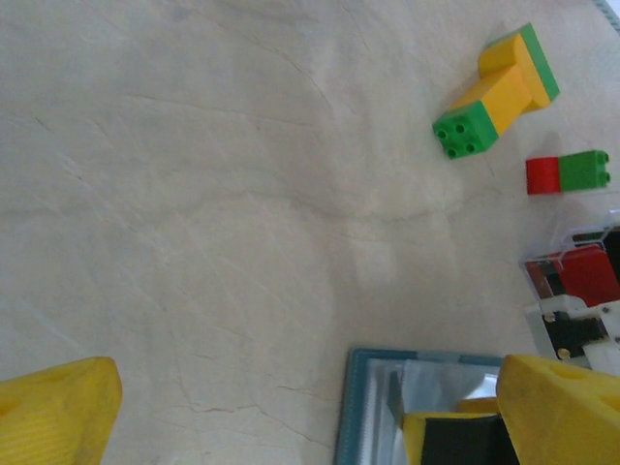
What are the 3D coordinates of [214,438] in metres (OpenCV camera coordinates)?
(-0.047, 0.107, 0.198)

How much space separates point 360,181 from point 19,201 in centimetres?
18.3

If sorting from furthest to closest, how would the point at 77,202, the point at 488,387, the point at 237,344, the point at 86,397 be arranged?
the point at 488,387 → the point at 237,344 → the point at 77,202 → the point at 86,397

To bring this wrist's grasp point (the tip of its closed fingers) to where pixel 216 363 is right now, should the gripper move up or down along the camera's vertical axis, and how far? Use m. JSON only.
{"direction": "down", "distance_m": 0.033}

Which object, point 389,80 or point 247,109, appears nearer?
point 247,109

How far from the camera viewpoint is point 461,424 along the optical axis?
19.6cm

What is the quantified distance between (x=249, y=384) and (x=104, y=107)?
0.159 metres

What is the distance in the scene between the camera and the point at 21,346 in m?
0.160

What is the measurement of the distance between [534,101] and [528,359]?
282mm

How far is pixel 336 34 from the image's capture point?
9.64 inches

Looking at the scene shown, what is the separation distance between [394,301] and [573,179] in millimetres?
202

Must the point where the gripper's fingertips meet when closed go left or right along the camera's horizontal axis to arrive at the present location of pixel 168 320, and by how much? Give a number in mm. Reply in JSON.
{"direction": "left", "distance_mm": 69}

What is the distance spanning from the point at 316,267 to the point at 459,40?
0.224 meters

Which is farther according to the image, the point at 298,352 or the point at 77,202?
the point at 298,352

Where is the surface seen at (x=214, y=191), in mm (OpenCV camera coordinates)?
(-48, -23, 203)

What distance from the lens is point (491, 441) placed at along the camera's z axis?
186 millimetres

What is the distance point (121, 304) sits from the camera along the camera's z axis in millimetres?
179

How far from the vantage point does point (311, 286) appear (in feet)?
0.753

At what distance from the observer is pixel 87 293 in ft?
0.566

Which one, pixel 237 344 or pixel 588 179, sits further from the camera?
pixel 588 179

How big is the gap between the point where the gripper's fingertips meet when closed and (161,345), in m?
0.120

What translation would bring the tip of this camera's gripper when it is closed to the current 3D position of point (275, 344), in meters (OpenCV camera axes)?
(-0.017, 0.028, 0.124)

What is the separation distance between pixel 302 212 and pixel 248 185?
1.46 inches

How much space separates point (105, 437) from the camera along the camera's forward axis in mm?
88

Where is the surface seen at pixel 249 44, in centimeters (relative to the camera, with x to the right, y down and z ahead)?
(-3.1, -10.8, 21.5)

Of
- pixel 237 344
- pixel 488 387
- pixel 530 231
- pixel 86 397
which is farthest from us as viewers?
pixel 530 231

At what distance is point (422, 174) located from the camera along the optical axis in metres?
0.278
